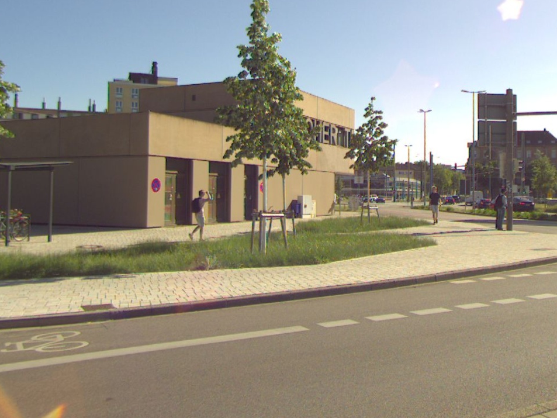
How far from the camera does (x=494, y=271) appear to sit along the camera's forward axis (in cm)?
1041

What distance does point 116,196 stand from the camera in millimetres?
24384

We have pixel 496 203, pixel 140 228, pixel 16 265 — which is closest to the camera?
pixel 16 265

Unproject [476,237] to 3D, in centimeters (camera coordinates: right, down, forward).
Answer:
(638, 89, 1814)

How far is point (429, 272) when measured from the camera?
1004cm

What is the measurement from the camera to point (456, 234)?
63.2 feet

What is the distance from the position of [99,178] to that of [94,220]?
1710 mm

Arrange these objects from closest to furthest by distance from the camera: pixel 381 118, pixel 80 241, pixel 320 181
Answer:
pixel 80 241 → pixel 381 118 → pixel 320 181

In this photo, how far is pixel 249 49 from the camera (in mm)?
13356

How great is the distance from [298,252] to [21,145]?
19.4m

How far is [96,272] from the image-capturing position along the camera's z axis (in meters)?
10.7

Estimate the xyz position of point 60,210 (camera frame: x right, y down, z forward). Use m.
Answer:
(-9.45, 0.01, 26.12)

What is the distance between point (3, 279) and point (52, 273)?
0.92 meters

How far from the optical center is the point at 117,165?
2440 centimetres

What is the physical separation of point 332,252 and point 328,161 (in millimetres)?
26346

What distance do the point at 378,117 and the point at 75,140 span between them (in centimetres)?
1340

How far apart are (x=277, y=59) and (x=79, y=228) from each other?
11.7 metres

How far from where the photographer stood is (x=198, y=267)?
37.4 ft

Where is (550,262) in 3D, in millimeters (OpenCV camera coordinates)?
(5624, 1081, 11542)

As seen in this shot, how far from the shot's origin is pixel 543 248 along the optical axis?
13.6m

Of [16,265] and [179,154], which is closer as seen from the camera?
[16,265]

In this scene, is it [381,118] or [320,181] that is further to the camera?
[320,181]

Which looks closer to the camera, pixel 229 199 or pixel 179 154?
pixel 179 154
